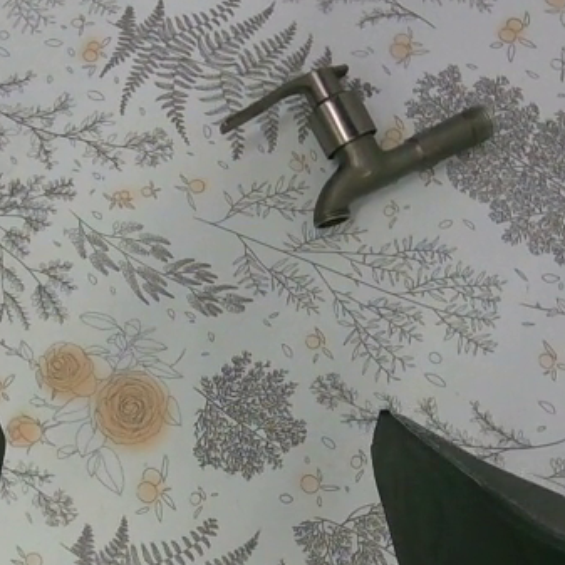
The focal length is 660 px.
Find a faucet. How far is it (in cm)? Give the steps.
Pixel: (344, 129)
Endpoints: (323, 67), (390, 184)
Size in pixels = sqrt((390 - 323)**2 + (184 - 67)**2) = 135 px
Real size ~ 7.0 cm
Depth = focal length * real size / size in pixels = 660 * 7.0 / 135 = 34.2 cm
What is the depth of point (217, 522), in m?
0.327
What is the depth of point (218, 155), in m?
0.366
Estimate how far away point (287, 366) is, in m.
0.339
